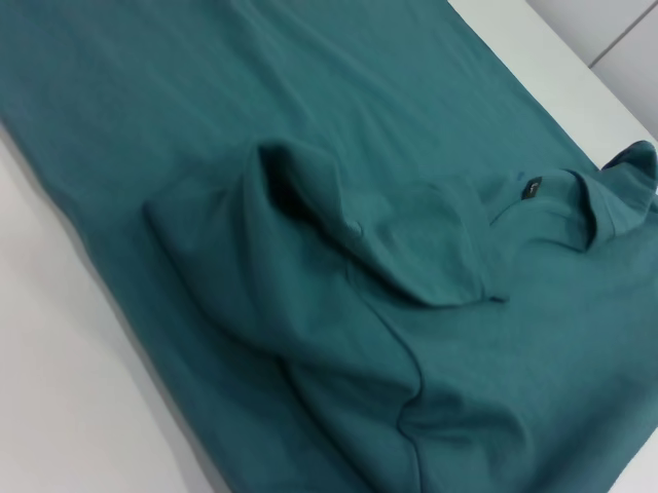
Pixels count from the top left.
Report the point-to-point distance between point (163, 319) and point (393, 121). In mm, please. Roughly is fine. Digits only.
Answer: 248
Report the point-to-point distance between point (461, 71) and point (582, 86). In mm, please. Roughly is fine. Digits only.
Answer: 306
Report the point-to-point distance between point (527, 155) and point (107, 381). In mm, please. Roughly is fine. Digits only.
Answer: 419
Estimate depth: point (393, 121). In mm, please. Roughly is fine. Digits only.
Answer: 424
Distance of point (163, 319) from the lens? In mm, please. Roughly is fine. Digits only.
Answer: 230
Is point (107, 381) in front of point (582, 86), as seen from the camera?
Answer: Yes
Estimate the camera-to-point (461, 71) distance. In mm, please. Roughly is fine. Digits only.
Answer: 559
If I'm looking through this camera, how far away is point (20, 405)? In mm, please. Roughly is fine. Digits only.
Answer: 185
